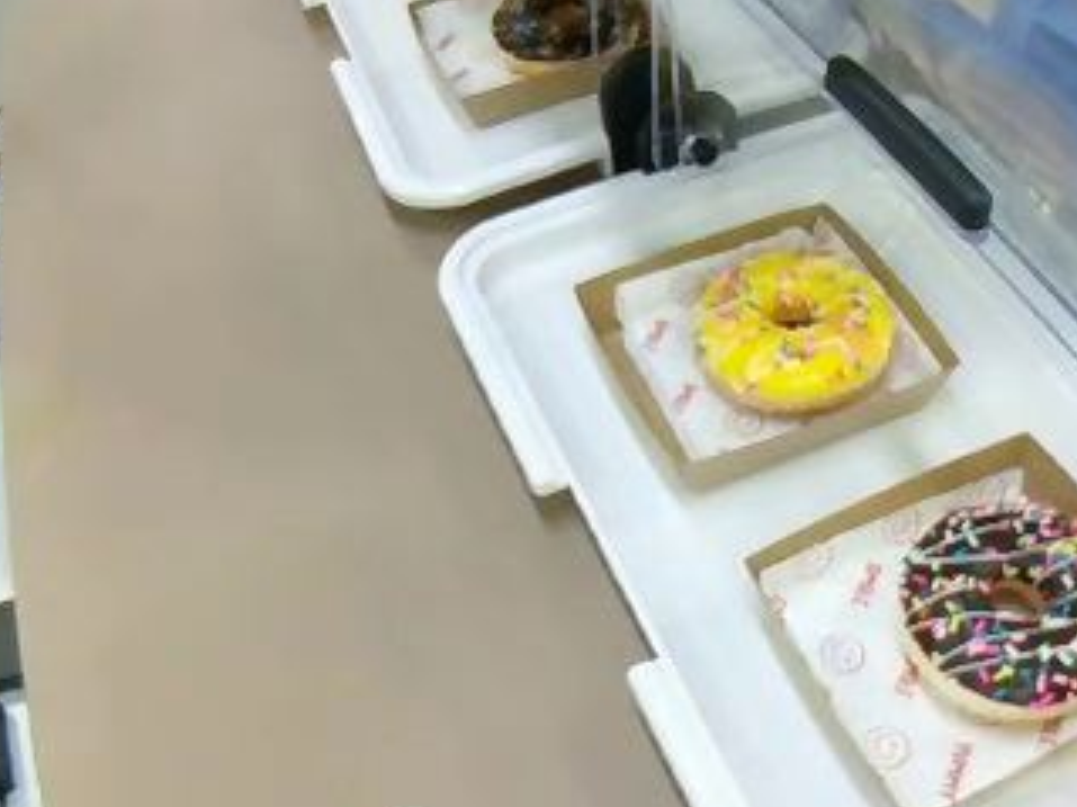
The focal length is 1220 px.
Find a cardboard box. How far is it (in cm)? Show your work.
Position in the image: (882, 406)
Edge pixels: (625, 394), (903, 287)
Span in the image = sqrt((903 - 625)**2 + (394 - 287)**2) = 298 px
Real span ~ 14.3 cm
Depth = focal length * real span / span in the image = 1220 * 14.3 / 298 = 58.5 cm
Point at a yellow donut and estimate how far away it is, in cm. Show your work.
Position in the image: (791, 329)
Edge pixels: (697, 334), (892, 334)
Span in the image = 892 - 697 = 195 px
Real span ~ 9.1 cm
Depth = focal length * real span / span in the image = 1220 * 9.1 / 195 = 56.9 cm
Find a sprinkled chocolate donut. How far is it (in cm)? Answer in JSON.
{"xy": [1017, 599], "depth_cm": 45.8}
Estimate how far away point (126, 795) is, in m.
0.469
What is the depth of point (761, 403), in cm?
54.3
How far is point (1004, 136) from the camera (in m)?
0.390
